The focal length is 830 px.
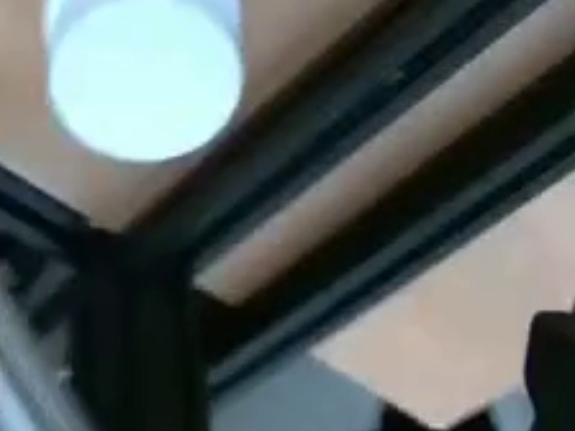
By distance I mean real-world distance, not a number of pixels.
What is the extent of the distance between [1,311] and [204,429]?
62mm

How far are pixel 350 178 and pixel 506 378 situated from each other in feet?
0.480

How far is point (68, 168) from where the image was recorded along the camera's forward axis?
0.843 ft

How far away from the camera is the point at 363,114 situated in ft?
0.788

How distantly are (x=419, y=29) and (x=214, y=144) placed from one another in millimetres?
73

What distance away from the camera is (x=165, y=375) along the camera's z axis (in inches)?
8.92

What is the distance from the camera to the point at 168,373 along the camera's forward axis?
227 mm

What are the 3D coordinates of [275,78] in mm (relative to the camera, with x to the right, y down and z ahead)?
(-4, -41, 247)

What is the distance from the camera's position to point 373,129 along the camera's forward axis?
0.244 meters

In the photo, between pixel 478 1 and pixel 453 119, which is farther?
pixel 453 119

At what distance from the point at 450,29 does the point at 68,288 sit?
13.1cm

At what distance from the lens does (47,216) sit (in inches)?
10.36

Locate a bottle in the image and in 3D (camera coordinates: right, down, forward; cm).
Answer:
[142, 3], at (-2.7, -3.9, 15.1)

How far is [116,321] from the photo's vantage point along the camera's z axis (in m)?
0.238

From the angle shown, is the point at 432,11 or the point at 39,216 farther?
the point at 39,216

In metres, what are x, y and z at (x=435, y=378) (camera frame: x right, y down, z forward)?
(0.060, 0.068, 0.360)

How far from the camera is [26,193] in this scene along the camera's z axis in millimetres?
258

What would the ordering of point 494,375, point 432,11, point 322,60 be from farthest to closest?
1. point 494,375
2. point 322,60
3. point 432,11
